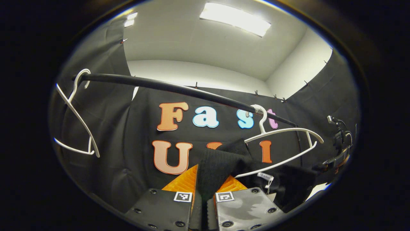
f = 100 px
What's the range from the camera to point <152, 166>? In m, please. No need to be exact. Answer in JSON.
{"value_m": 0.7}
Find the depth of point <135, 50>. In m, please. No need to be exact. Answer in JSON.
{"value_m": 1.4}
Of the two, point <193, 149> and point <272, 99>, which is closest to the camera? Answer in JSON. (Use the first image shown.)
{"value": "point <193, 149>"}
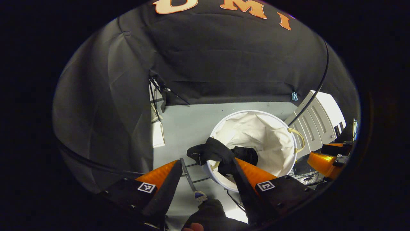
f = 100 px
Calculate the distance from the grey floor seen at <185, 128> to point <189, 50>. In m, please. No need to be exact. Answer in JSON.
{"value_m": 0.7}
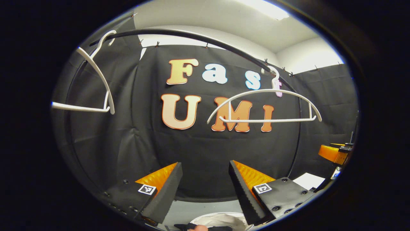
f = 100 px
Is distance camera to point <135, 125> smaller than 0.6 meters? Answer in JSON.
{"value": false}
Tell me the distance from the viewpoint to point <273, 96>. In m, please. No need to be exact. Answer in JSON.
{"value_m": 0.9}
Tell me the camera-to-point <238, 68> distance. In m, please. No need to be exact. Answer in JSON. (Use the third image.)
{"value_m": 0.9}
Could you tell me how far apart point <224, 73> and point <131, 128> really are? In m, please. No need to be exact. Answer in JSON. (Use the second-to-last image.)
{"value_m": 0.9}
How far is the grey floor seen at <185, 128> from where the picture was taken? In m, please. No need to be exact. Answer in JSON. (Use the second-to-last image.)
{"value_m": 0.9}
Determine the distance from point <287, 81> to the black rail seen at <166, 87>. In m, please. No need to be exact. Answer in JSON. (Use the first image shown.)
{"value_m": 2.3}
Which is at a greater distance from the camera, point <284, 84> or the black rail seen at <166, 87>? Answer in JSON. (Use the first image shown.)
{"value": "point <284, 84>"}
